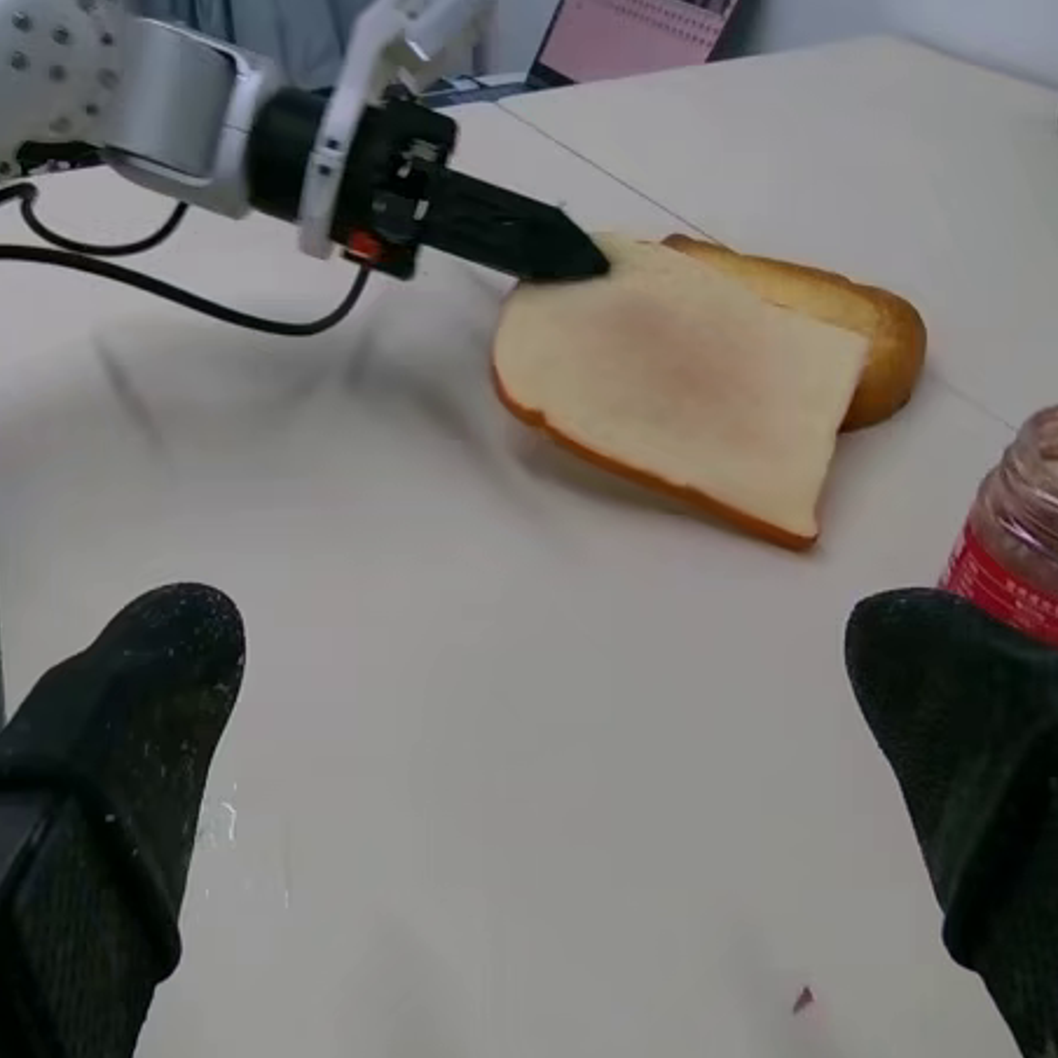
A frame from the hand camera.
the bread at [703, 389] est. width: 13.1 centimetres
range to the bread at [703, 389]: 34.4 centimetres
